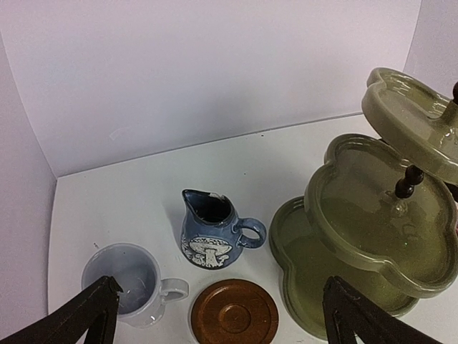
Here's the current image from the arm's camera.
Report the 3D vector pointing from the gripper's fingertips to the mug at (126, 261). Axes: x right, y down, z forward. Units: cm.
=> [-11.0, 5.6, 16.2]
